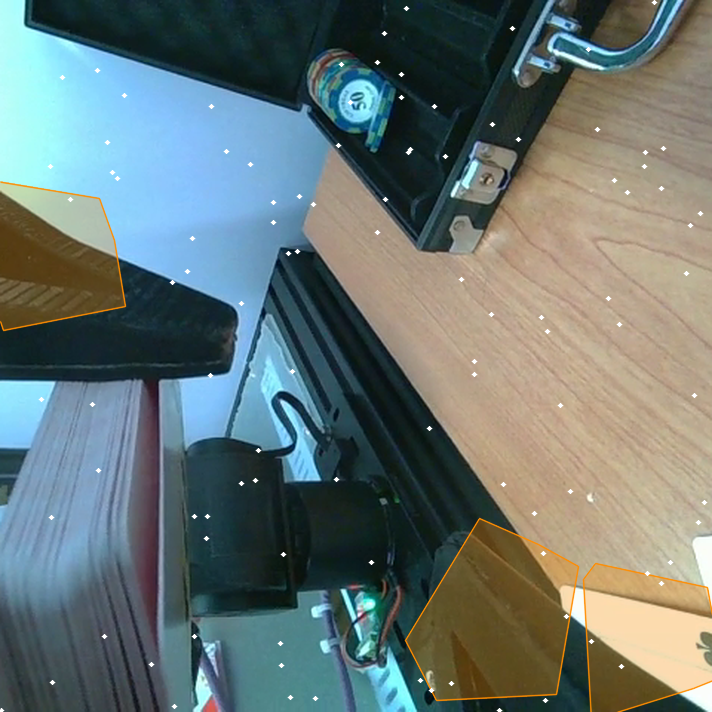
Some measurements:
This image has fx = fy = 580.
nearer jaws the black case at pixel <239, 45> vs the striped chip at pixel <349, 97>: The striped chip
